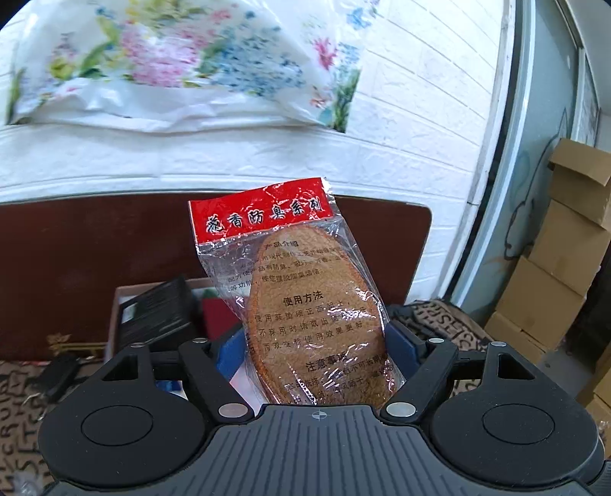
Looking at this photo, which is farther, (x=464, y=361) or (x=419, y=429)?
(x=464, y=361)

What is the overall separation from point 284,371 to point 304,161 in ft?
1.125

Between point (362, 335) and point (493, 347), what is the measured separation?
6.6 cm

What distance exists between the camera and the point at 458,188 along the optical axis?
0.634 m

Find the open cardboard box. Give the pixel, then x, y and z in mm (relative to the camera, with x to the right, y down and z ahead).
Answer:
(125, 302), at (-242, 55, 300)

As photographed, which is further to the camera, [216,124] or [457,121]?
[457,121]

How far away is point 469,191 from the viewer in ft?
2.189

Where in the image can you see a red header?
[262,211]

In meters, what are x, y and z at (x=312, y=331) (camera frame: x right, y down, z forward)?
(-0.002, 0.035, 0.135)

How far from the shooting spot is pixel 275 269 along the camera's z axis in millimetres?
143

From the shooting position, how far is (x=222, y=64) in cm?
25.3

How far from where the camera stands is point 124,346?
0.783ft

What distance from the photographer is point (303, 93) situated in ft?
0.970

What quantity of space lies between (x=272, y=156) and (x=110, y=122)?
226 mm

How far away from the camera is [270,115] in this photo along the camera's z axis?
12.88 inches

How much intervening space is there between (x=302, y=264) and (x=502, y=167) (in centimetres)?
80.1

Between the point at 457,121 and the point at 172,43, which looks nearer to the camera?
the point at 172,43

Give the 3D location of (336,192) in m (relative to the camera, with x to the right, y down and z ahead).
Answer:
(0.032, -0.110, 0.463)

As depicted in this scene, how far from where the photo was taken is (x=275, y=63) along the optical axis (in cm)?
26.2
